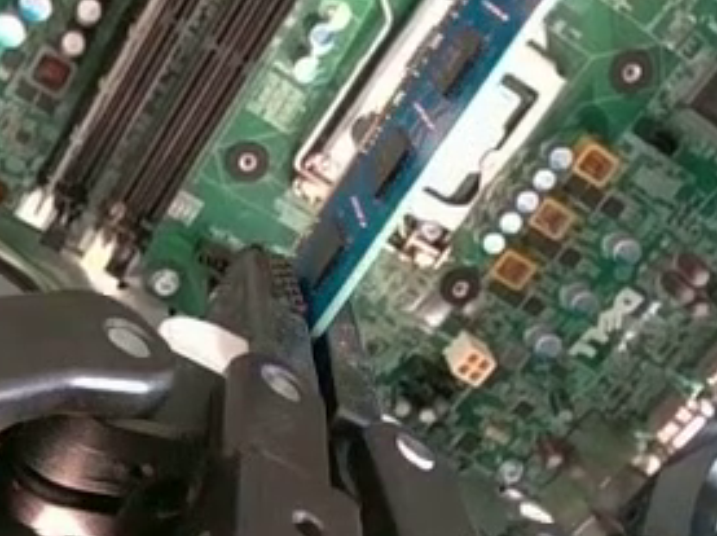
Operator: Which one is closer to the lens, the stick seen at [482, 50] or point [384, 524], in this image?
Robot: Point [384, 524], it seems.
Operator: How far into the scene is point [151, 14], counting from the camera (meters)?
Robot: 0.260 meters or so.
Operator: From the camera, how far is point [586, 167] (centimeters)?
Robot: I'd say 30.0 centimeters.
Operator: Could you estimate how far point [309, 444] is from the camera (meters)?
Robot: 0.122 meters, roughly.
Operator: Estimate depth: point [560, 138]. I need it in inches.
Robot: That's 11.8 inches.
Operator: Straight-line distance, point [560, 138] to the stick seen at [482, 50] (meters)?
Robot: Around 0.148 meters.
